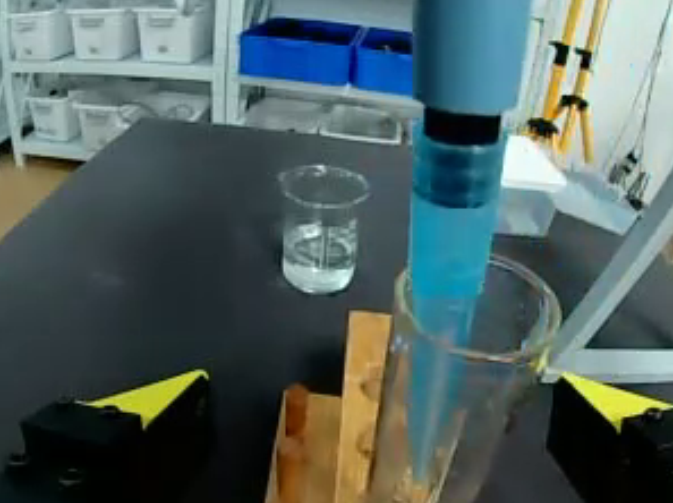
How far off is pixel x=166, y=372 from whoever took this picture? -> 29.3 centimeters
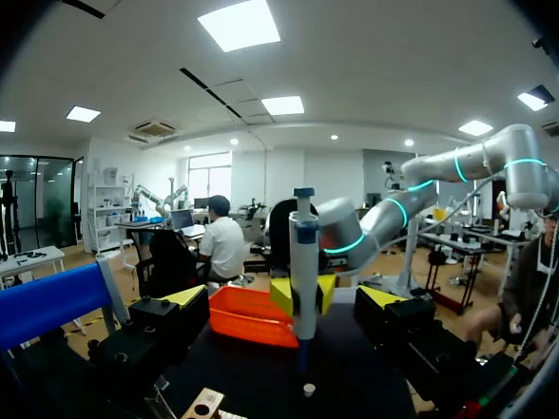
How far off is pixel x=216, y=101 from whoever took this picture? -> 266.6 centimeters
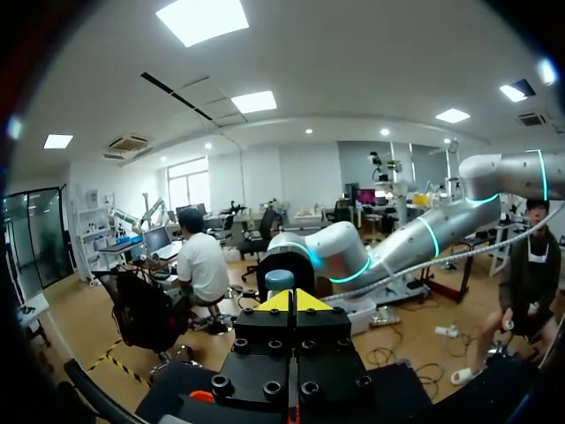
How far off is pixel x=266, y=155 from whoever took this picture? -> 472.2 centimeters
